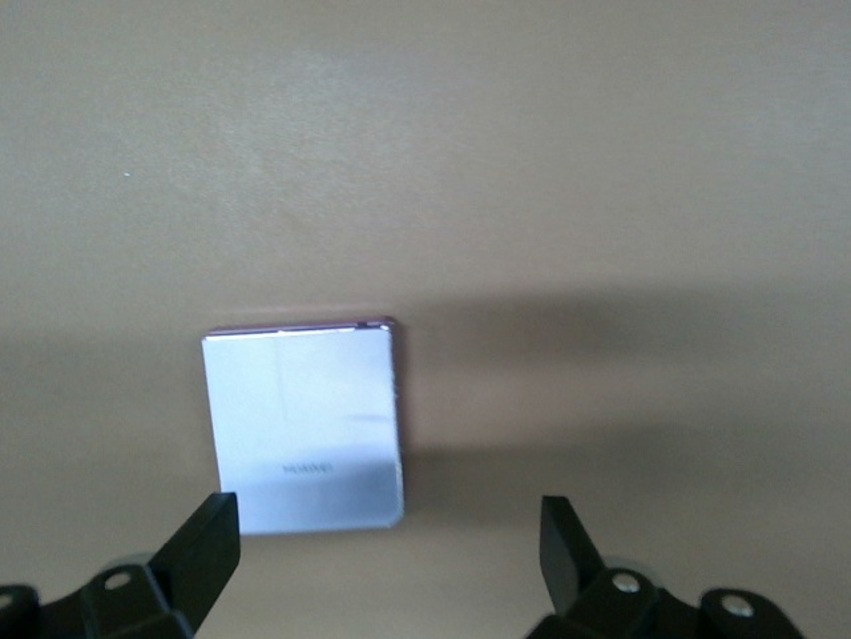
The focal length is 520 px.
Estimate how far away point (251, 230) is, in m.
0.210
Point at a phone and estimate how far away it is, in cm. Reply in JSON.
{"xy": [302, 396], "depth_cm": 20.5}
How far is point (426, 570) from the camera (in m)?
0.231
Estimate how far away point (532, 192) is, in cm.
20.3
